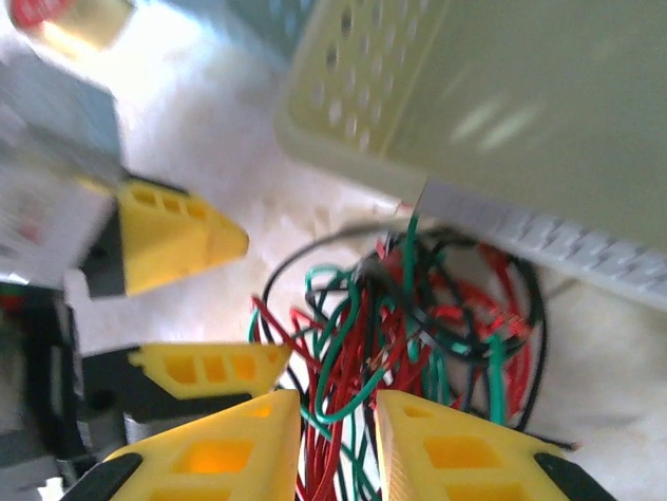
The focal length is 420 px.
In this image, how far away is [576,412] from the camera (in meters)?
0.169

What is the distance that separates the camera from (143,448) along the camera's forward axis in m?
0.065

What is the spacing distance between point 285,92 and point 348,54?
0.037 m

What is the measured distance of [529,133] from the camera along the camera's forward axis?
192 mm

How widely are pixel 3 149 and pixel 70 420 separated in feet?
0.269

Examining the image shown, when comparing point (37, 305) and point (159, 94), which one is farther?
point (159, 94)

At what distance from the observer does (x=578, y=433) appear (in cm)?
16.8

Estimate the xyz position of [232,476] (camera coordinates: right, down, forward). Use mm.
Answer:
(-14, 32, 59)

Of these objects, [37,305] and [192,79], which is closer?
[37,305]

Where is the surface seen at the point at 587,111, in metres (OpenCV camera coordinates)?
(0.113, -0.062, 0.183)

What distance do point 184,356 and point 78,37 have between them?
31.0 cm

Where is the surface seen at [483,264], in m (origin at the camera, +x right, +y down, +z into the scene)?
(0.070, 0.007, 0.193)

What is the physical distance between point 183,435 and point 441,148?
18.0 cm

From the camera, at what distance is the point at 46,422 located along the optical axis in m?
0.120

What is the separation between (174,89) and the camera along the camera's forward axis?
0.974ft

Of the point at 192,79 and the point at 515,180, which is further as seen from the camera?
the point at 192,79

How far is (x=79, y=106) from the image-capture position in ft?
0.313

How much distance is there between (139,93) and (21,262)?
25.7cm

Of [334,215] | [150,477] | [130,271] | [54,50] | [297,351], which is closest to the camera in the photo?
[150,477]

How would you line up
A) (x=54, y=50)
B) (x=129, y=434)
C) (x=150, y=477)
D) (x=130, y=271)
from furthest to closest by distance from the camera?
(x=54, y=50), (x=130, y=271), (x=129, y=434), (x=150, y=477)

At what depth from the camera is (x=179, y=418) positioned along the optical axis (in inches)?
4.62

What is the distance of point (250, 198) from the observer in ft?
0.835

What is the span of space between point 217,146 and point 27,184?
0.632 ft
